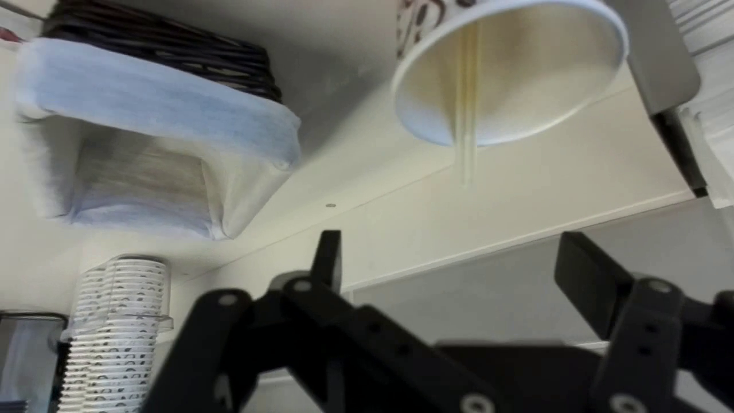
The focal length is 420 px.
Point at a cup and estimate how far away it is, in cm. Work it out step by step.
Pixel: (551, 47)
Edge pixels: (395, 72), (616, 72)
Apparent span = 616 - 395 = 221 px
Real span ~ 8.6 cm
Depth = focal length * real span / apparent span = 420 * 8.6 / 221 = 16.3 cm
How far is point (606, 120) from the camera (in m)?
0.368
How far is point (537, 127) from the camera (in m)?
0.192
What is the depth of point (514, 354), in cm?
9.3
